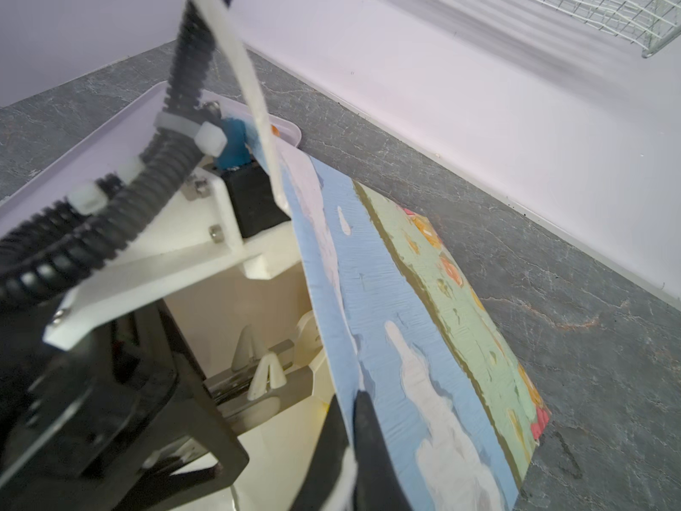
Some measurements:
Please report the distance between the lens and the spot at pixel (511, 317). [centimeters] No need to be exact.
38
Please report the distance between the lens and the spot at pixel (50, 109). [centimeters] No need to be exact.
45
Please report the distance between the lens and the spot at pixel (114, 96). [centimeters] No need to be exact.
49
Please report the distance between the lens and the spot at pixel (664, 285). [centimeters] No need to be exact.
45
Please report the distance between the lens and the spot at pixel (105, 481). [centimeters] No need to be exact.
9
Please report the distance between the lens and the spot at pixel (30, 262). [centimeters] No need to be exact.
7
